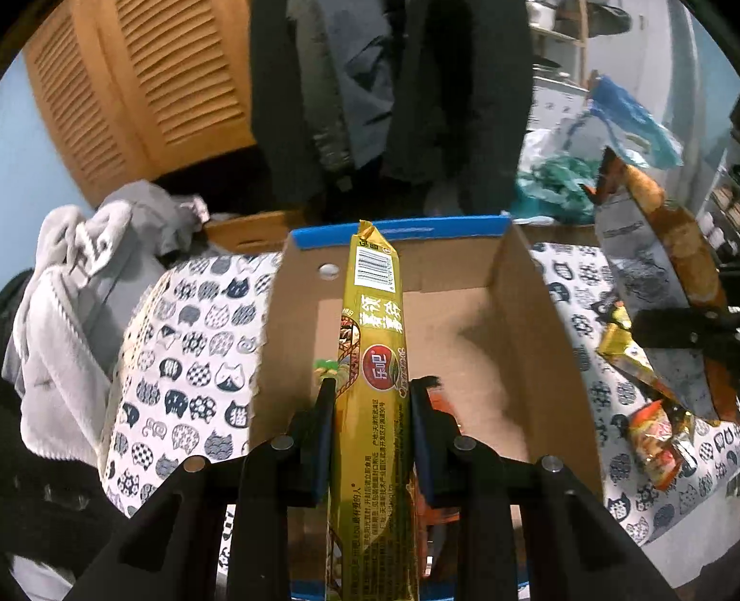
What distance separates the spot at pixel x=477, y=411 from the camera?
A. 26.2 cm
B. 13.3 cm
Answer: A
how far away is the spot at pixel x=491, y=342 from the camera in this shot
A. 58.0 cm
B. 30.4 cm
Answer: B
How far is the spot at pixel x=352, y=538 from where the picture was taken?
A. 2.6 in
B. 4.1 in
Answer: A
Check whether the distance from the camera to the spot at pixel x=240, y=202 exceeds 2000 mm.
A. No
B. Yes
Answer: A
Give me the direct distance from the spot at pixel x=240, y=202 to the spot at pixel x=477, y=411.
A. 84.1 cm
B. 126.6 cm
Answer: A
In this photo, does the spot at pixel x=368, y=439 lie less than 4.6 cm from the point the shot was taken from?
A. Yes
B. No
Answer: B
